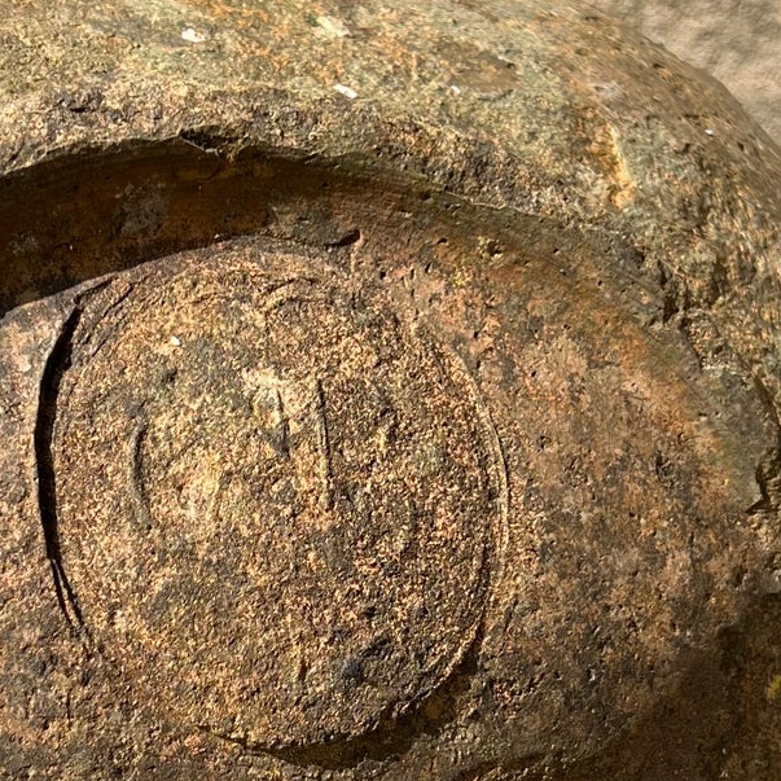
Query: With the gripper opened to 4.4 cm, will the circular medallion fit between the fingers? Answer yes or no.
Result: no
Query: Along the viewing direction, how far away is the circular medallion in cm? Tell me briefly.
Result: 68.8 cm.
